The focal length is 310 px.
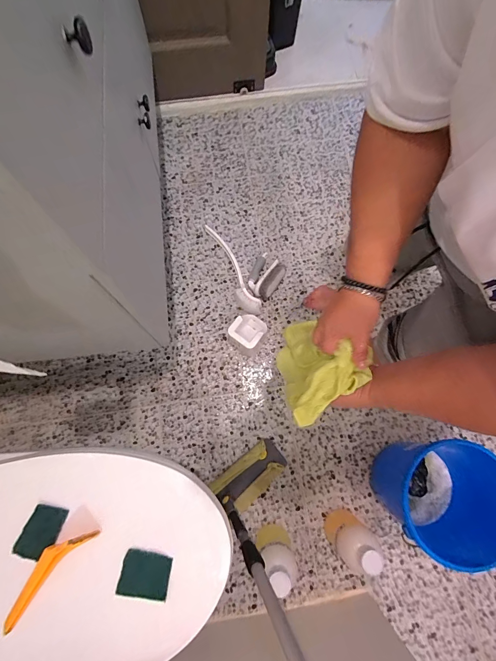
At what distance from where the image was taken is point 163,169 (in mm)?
1163

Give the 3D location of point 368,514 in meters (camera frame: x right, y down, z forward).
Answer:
(0.345, 0.527, 0.885)

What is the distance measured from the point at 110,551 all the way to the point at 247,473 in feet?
1.541

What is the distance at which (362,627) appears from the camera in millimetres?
757

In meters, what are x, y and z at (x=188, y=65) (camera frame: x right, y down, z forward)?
(-0.209, -0.935, 1.089)

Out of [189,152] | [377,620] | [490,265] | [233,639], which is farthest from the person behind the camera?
[189,152]

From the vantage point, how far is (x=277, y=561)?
68.3 centimetres

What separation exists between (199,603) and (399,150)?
633 millimetres

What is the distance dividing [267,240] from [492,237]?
927 millimetres

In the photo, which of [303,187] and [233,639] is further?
[303,187]

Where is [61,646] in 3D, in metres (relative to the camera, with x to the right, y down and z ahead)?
(-0.260, 0.441, 0.431)

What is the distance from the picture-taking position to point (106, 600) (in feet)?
1.482

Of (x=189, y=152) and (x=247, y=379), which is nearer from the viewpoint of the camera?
(x=247, y=379)

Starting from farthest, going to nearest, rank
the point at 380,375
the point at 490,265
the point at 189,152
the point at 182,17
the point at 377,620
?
the point at 189,152, the point at 182,17, the point at 377,620, the point at 380,375, the point at 490,265

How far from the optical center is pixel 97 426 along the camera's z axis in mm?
938

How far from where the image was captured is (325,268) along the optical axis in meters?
1.084

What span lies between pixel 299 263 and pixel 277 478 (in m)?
0.697

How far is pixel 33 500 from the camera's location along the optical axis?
48.7 cm

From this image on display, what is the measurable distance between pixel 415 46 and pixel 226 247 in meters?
0.886

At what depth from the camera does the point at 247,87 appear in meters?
1.174

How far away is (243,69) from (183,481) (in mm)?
1408

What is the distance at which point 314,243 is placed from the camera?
3.626 feet
